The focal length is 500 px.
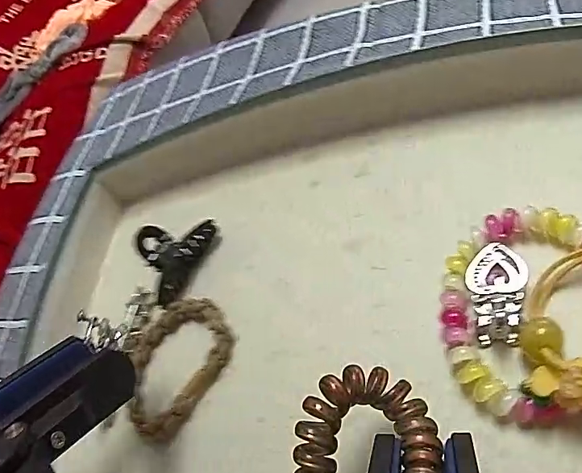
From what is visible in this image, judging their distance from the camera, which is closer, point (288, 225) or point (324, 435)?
point (324, 435)

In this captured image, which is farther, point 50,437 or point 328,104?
point 328,104

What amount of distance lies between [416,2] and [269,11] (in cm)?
167.0

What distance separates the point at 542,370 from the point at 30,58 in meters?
1.446

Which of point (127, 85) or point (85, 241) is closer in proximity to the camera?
point (85, 241)

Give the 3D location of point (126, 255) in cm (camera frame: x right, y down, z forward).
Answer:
(-9.1, 0.7, 26.4)

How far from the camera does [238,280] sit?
0.672 feet

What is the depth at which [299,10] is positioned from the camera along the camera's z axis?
5.499 ft

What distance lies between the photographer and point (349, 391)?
0.120 meters

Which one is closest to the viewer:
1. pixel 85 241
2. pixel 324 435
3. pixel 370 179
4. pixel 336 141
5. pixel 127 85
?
pixel 324 435

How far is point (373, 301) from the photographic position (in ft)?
0.548

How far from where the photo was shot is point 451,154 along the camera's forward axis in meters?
0.191

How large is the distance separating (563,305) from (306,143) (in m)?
0.141

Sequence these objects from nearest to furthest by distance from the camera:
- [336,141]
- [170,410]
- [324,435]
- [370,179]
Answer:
1. [324,435]
2. [170,410]
3. [370,179]
4. [336,141]

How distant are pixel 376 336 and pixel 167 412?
0.087 meters

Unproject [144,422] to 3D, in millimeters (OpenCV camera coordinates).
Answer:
(-62, 71, 185)

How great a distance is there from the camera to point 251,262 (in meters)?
0.207

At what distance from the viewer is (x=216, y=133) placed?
0.241m

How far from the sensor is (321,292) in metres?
0.180

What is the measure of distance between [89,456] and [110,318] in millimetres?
70

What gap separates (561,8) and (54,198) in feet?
1.224

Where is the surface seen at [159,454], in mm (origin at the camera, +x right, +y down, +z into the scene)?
(-55, 81, 177)

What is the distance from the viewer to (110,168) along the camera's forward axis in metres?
0.273
